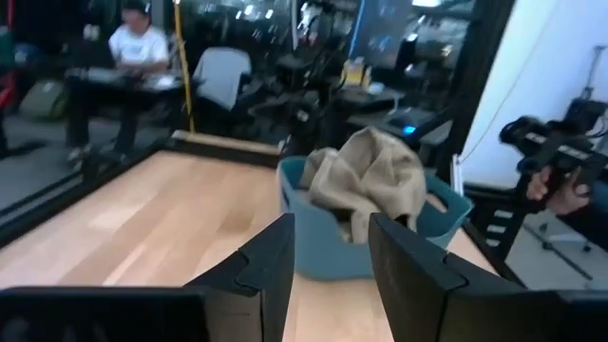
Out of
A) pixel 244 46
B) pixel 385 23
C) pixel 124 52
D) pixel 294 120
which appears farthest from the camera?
pixel 244 46

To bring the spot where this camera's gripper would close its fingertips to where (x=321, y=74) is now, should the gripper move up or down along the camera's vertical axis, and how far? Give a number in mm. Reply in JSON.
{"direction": "up", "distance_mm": 232}

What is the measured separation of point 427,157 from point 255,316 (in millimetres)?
798

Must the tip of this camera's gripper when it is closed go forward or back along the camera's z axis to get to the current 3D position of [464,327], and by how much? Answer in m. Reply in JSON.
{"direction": "back", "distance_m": 0.056}

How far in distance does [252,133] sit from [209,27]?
1268 millimetres

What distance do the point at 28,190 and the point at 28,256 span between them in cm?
233.0

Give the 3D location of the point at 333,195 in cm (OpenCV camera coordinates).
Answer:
(3.5, 2.7, 39.6)

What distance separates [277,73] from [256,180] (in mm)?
255

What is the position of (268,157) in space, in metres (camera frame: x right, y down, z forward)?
(-0.106, -0.047, 0.850)

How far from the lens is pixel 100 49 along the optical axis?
221.8 cm

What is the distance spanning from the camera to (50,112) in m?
3.35

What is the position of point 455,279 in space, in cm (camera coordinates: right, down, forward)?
(3.0, 2.1, 6.1)

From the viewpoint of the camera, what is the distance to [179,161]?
762 mm

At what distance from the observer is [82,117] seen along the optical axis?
2568 mm

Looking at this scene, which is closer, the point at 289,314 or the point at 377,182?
the point at 289,314

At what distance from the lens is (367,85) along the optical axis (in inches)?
63.10

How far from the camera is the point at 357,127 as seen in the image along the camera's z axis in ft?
4.26

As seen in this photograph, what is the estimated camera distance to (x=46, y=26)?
3.24m

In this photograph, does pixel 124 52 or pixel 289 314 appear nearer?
pixel 289 314

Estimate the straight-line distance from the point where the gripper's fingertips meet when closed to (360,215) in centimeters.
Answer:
29.0

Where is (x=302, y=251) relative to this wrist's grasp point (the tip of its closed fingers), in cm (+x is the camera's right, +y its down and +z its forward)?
(-1.6, 8.6, 30.9)

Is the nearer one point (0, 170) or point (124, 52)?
point (0, 170)

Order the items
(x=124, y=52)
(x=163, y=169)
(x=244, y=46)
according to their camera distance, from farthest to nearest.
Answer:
(x=244, y=46)
(x=124, y=52)
(x=163, y=169)

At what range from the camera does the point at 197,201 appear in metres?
0.59

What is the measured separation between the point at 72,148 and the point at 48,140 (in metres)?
0.37

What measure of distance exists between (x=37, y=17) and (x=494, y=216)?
445.9 centimetres

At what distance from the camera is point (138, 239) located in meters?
0.46
